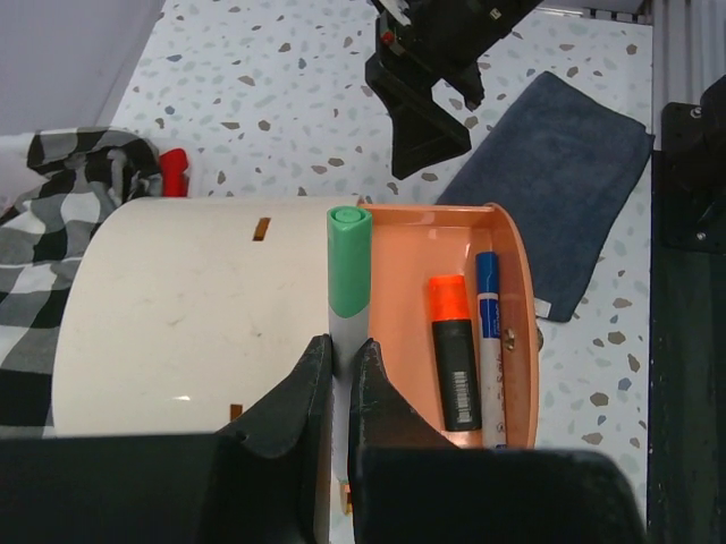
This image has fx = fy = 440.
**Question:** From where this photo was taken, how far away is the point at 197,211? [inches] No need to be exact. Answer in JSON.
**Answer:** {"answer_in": 11}

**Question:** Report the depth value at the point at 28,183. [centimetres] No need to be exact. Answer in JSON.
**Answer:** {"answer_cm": 46}

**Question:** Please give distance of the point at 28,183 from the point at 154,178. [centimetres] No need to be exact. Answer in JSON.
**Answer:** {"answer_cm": 17}

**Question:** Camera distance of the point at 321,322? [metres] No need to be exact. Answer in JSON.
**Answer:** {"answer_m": 0.24}

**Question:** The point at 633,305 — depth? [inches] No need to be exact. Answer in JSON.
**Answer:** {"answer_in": 19}

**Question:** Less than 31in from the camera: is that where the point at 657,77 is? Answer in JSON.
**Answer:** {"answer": true}

